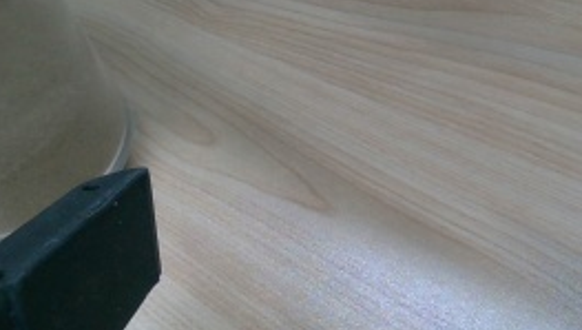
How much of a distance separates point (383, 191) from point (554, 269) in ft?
0.196

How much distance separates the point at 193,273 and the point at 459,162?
0.100 metres

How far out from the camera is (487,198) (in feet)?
0.529

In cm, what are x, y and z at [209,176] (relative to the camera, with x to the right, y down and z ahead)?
(-2.9, 0.4, 18.1)

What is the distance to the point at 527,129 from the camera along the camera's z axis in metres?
0.178

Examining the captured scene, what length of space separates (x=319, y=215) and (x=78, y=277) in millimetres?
102

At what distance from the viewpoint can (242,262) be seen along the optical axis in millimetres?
160

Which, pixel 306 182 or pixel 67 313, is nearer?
pixel 67 313

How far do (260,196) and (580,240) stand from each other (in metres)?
0.109

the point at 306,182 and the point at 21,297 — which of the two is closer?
the point at 21,297

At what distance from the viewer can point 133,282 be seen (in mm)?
87

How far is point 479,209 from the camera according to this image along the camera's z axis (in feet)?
0.522

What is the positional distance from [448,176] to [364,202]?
0.032 m

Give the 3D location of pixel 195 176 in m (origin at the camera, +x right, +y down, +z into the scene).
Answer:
(-0.034, 0.004, 0.182)

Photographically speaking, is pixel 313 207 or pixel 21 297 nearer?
pixel 21 297

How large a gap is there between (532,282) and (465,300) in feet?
0.072

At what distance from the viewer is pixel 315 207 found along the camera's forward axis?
0.548ft

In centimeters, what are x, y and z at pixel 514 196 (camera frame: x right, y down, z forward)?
(7.8, 1.1, 16.1)

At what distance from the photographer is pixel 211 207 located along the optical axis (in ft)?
0.570

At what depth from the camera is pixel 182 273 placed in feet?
0.528

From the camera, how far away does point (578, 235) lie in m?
0.149
